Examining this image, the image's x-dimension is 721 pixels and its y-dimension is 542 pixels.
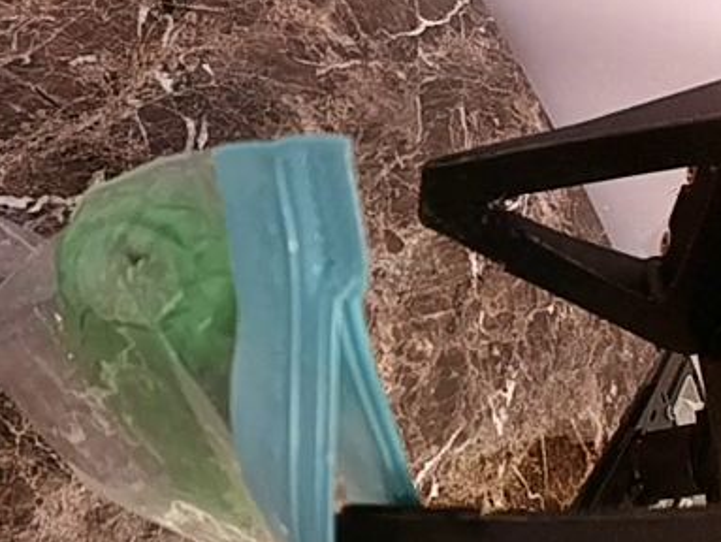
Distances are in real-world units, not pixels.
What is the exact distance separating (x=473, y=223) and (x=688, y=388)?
24.12 inches

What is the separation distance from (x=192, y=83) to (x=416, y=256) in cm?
17.6

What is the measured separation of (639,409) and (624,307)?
1.541 ft

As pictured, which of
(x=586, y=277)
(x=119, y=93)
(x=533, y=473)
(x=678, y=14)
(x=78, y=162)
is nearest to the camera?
(x=586, y=277)

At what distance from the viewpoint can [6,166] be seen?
0.837 ft

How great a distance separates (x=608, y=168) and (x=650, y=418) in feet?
1.692

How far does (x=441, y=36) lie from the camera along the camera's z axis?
51.8 centimetres

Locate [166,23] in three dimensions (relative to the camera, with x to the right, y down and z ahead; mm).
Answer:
(-109, -140, 336)

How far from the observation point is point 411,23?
19.52 inches

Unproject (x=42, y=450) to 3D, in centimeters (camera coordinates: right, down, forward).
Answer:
(-12.8, 7.4, 23.3)

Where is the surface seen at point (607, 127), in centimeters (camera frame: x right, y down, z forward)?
(4.9, -2.8, 11.9)

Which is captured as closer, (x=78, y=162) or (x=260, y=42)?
(x=78, y=162)

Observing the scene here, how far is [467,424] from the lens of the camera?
40.1cm

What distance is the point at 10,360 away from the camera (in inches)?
8.45

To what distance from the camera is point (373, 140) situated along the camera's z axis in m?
0.420

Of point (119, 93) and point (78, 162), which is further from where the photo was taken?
point (119, 93)

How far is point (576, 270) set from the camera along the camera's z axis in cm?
13.8

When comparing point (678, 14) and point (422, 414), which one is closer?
point (422, 414)

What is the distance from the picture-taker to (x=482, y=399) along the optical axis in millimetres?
416

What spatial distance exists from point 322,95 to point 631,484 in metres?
0.400

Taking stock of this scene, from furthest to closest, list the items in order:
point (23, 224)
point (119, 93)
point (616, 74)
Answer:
point (616, 74), point (119, 93), point (23, 224)

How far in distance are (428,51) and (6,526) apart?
441 mm

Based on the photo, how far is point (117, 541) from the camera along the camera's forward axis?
242 millimetres
